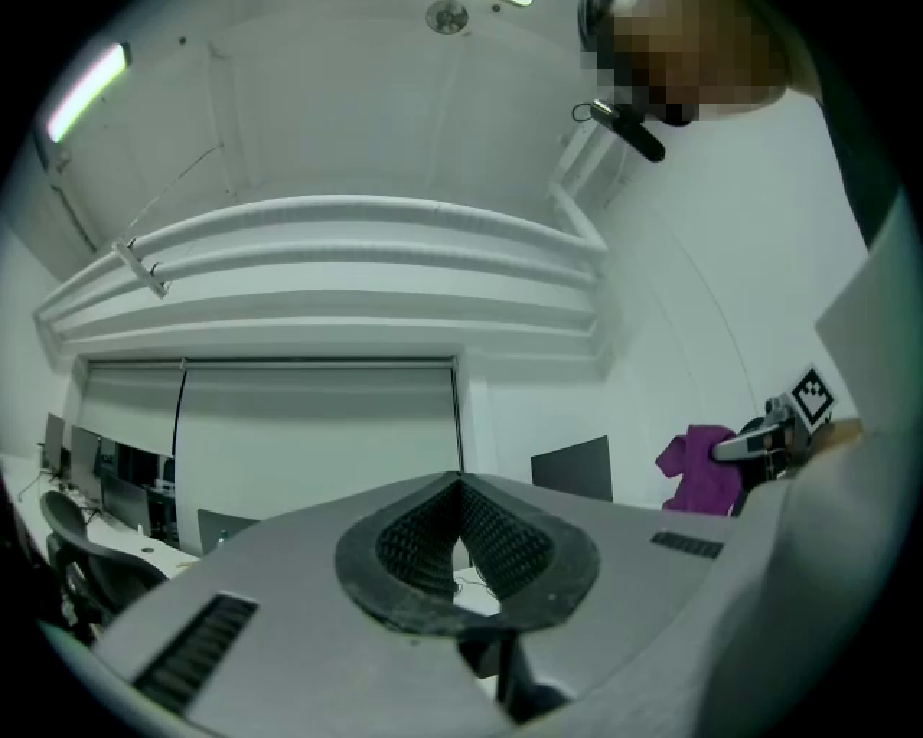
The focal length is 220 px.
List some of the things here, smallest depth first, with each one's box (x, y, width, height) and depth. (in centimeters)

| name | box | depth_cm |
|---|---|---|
| white pipe | [35, 195, 571, 121] | 53.4 |
| white pipe | [43, 239, 553, 82] | 72.4 |
| black computer monitor | [531, 437, 82, 65] | 86.4 |
| white pipe | [549, 182, 58, 69] | 99.0 |

